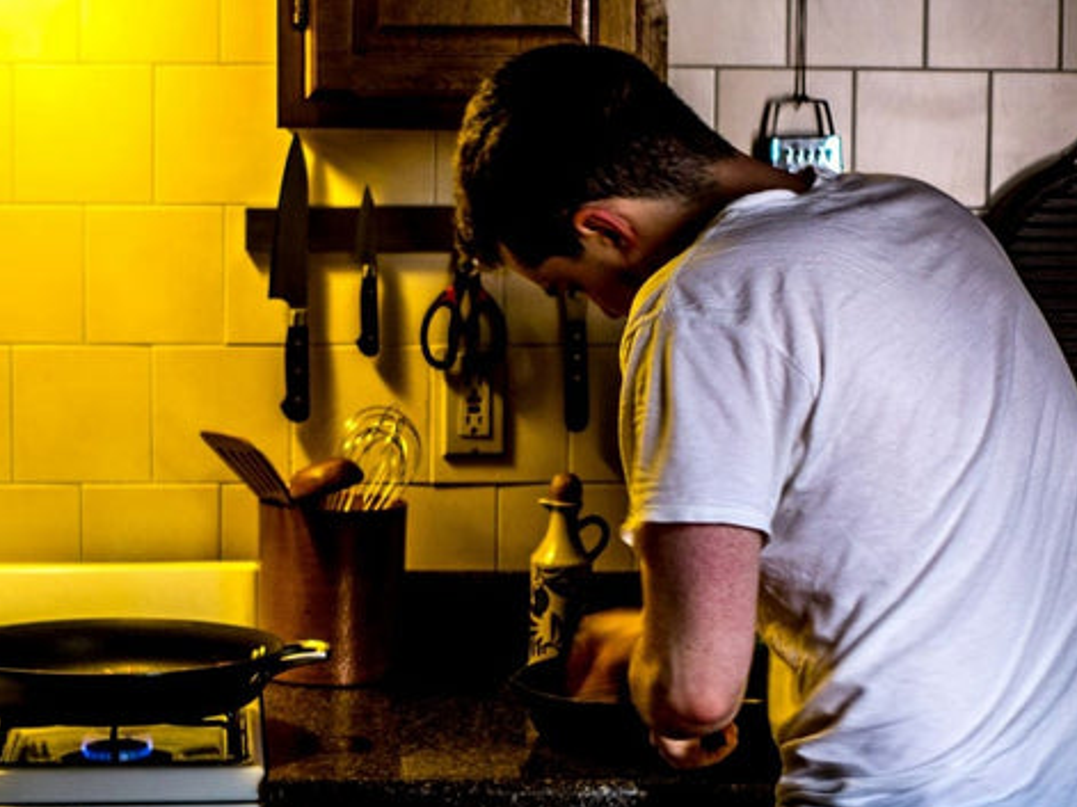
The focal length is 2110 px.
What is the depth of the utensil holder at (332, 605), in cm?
256.6
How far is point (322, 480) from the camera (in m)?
2.574
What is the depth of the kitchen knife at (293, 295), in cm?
272.1
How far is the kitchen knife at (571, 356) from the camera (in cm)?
279.3
